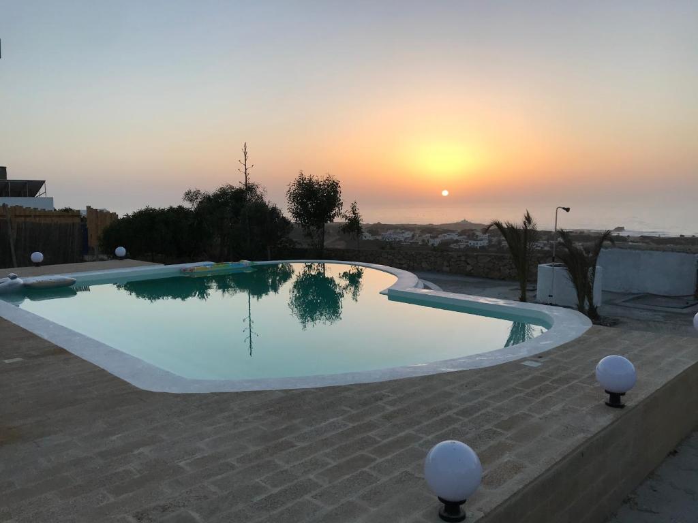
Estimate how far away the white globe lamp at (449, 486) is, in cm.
191.1
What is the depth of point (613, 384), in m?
3.172
